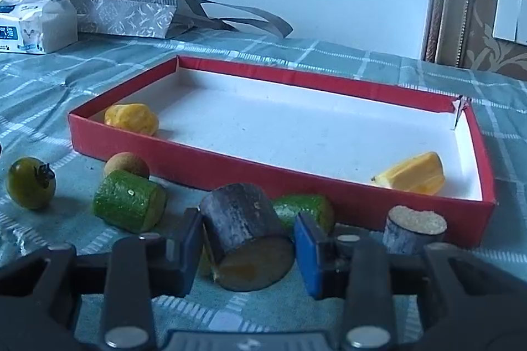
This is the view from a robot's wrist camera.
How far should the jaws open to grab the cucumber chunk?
43 mm
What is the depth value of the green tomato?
238 mm
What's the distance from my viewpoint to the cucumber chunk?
227 mm
